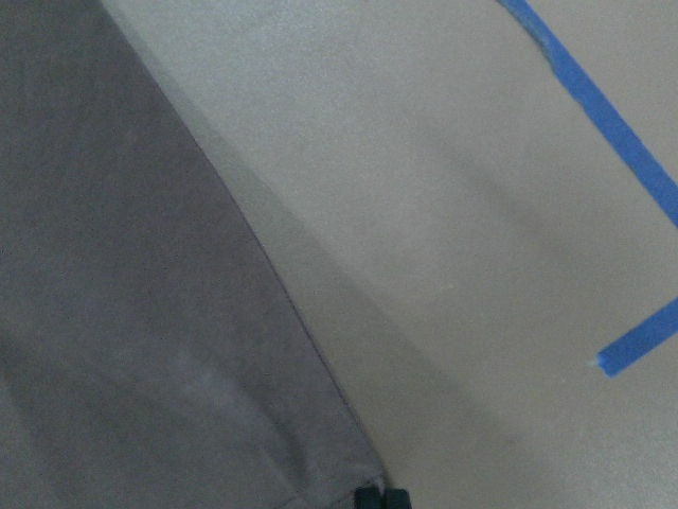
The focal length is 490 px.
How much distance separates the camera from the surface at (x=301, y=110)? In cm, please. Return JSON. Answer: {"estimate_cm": 20.7}
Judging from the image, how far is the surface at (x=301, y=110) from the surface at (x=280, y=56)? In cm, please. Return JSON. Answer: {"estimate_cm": 2.6}
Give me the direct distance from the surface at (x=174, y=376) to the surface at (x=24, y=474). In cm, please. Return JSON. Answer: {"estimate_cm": 7.6}
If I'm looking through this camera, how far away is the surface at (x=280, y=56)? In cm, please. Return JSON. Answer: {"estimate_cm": 21.0}
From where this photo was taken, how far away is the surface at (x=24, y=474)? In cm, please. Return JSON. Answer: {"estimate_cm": 19.9}
